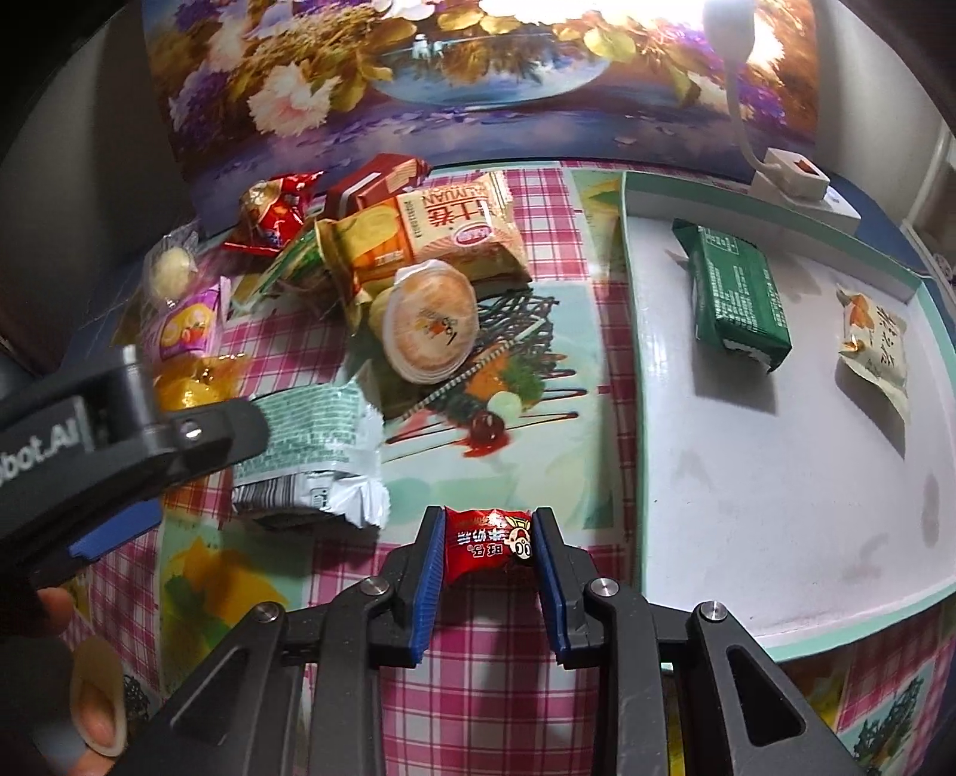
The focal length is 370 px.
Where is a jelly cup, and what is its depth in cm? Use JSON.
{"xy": [426, 322], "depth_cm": 14.1}
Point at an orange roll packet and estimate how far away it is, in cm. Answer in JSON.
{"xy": [437, 233], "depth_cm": 14.9}
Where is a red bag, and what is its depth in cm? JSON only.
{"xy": [274, 208], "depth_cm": 20.9}
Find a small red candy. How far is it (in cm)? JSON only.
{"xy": [486, 536], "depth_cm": 10.7}
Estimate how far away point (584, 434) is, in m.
0.142
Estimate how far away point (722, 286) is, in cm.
12.6
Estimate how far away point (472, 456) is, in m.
0.145
